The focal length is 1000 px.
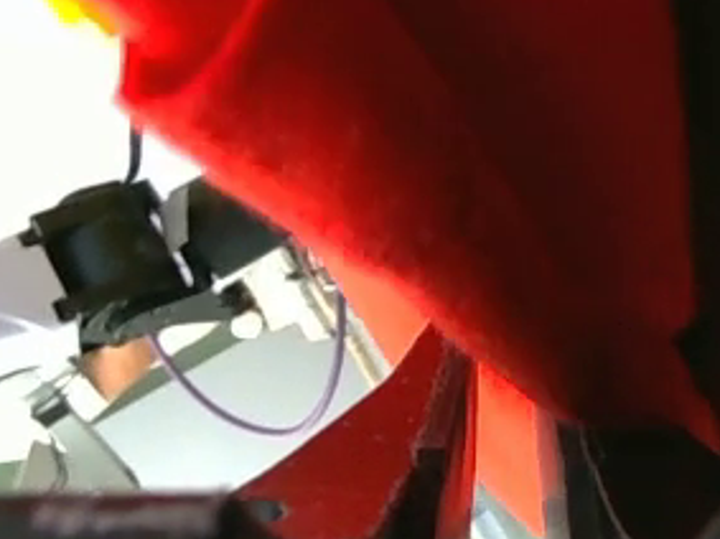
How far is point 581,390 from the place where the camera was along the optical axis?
0.314ft

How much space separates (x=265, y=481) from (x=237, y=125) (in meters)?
0.03

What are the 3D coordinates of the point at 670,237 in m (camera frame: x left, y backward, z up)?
(-0.029, -0.090, 0.003)

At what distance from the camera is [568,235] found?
90 mm

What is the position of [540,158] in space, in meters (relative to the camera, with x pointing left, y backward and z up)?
(-0.016, -0.085, 0.010)

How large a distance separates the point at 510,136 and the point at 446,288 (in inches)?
0.58

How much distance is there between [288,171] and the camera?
0.09 m

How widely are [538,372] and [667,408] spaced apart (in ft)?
0.04

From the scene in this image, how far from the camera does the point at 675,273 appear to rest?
93mm

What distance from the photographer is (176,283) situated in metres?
0.60

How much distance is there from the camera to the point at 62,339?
1.919 feet

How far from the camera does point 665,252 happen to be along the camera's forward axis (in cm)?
9.1

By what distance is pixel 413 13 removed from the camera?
82 millimetres

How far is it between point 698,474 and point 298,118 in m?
0.04

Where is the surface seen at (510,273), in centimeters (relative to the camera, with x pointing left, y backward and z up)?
(-1.3, -8.9, 0.0)

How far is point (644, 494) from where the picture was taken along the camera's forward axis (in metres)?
0.08
